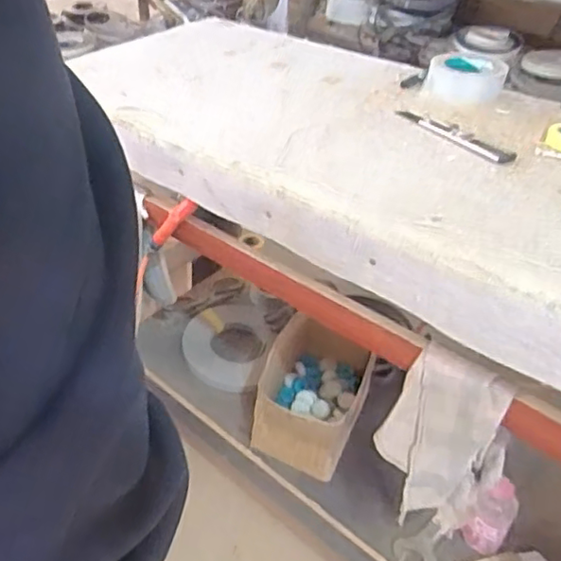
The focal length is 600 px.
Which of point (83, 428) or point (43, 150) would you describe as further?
point (83, 428)

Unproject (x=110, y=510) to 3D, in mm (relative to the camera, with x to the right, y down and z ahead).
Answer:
(-67, 87, 229)

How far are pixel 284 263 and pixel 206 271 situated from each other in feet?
2.362

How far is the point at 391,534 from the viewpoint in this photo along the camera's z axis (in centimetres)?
110.3

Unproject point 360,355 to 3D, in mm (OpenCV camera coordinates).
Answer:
(145, 143, 1280)

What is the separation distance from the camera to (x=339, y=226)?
29.59 inches

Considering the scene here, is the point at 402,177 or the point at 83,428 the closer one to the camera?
the point at 83,428

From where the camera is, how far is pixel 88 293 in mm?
185

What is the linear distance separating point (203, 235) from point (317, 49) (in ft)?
1.411

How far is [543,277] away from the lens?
26.43 inches

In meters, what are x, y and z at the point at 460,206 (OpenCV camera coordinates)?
(0.206, -0.094, 0.779)

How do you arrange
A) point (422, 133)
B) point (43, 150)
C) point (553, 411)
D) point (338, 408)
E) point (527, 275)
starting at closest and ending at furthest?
1. point (43, 150)
2. point (527, 275)
3. point (553, 411)
4. point (422, 133)
5. point (338, 408)

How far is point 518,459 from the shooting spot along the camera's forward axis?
1268 mm

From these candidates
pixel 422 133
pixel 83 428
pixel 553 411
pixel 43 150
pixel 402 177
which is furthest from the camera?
pixel 422 133

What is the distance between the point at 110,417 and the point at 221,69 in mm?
992

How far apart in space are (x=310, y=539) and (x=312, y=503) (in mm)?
257

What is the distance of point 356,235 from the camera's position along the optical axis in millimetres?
741

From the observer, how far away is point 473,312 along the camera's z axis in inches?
27.49

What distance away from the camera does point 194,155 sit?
0.842 meters

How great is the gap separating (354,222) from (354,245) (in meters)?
0.027

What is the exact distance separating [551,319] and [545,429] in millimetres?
163

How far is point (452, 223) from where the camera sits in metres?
0.745

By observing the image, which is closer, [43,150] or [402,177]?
[43,150]
